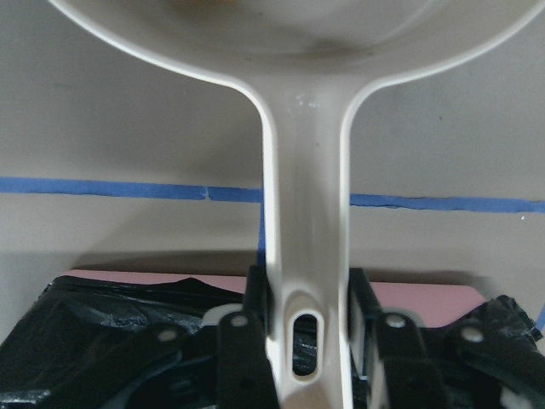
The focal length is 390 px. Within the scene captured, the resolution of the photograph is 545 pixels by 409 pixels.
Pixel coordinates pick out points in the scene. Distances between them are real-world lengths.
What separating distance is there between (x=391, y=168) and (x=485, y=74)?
75mm

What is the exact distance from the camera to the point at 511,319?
24.2 cm

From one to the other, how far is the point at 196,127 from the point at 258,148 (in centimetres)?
3.7

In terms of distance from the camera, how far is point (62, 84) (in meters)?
0.204

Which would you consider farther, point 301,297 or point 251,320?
point 301,297

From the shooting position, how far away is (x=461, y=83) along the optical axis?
0.748 feet

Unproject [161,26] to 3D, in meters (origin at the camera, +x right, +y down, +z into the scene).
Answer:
(-0.047, -0.073, 0.162)

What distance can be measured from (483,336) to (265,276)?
71 millimetres

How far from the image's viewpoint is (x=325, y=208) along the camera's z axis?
13.8 centimetres

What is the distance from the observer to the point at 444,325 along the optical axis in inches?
9.19

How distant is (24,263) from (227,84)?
187mm

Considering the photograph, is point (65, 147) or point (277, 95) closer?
point (277, 95)

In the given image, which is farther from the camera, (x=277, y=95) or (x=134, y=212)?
(x=134, y=212)

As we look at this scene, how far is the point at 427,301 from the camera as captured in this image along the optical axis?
0.853ft

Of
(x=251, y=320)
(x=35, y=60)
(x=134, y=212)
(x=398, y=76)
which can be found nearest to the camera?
(x=251, y=320)

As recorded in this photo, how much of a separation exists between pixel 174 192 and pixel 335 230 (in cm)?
12.5

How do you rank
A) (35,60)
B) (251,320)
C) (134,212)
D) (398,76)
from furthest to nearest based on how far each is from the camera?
(134,212) > (35,60) > (398,76) > (251,320)

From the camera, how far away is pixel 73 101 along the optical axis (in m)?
0.208

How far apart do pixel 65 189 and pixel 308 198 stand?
0.158 metres

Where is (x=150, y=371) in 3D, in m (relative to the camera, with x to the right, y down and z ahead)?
(-0.029, 0.039, 0.091)

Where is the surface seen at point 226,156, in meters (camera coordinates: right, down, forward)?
(-0.029, -0.027, 0.228)

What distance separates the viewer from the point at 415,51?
0.479 ft

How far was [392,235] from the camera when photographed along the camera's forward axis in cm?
26.0
